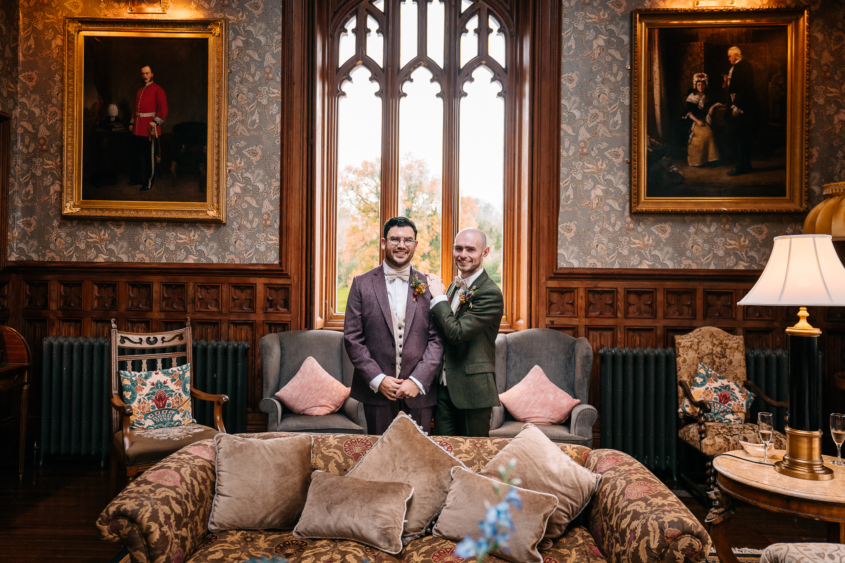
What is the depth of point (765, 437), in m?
2.459
